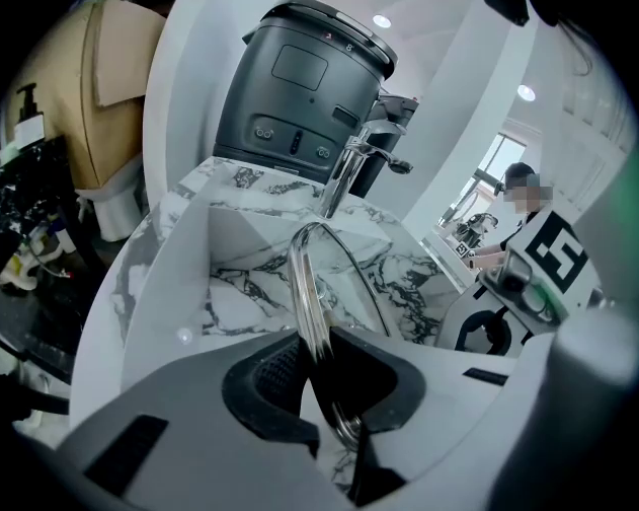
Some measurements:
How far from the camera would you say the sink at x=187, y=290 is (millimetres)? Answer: Roughly 128 millimetres.
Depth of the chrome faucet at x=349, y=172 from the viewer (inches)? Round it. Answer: Roughly 9 inches.
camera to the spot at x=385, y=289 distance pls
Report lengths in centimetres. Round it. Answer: Roughly 38 centimetres.
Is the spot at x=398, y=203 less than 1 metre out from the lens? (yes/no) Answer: Yes.
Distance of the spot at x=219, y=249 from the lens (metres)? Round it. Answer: Roughly 0.23 metres.
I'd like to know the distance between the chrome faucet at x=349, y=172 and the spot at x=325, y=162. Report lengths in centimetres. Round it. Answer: Roughly 41 centimetres.
